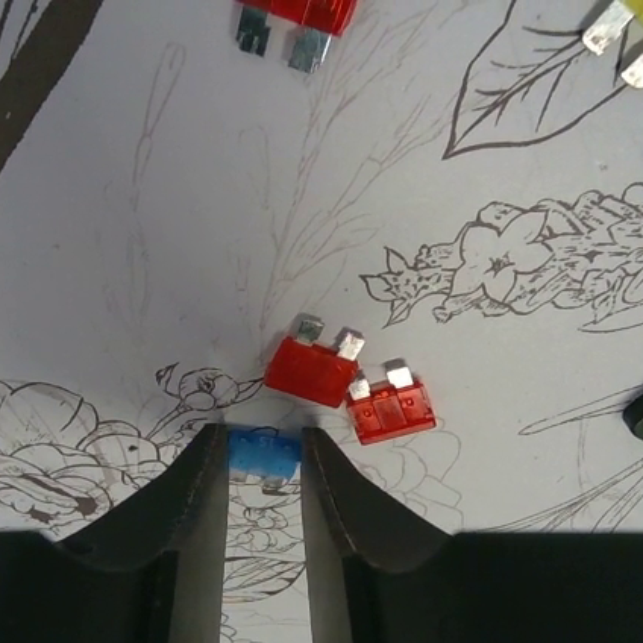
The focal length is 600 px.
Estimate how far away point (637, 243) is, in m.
0.115
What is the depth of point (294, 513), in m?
0.172
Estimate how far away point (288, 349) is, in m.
0.132
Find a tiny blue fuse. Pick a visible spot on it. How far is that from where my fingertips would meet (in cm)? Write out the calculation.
Where the fingertips would meet: at (247, 437), depth ≈ 15.0 cm
Tiny blue fuse: at (266, 455), depth ≈ 15.1 cm
Ahead = object depth − fingertip depth = 15.1 − 15.0 = 0.1 cm
Right of the fingertips ≈ 0.5 cm
Down from the fingertips ≈ 0.5 cm
Distance = √(ahead² + right² + down²) = √(0.1² + 0.5² + 0.5²) = 0.7 cm
